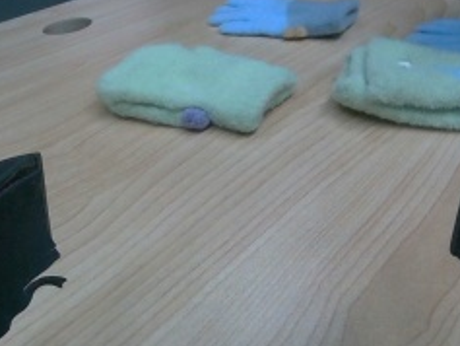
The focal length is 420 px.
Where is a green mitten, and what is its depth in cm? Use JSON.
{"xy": [175, 84], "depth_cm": 25.6}
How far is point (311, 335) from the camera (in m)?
0.14
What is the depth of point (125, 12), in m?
0.45
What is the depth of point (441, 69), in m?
0.23
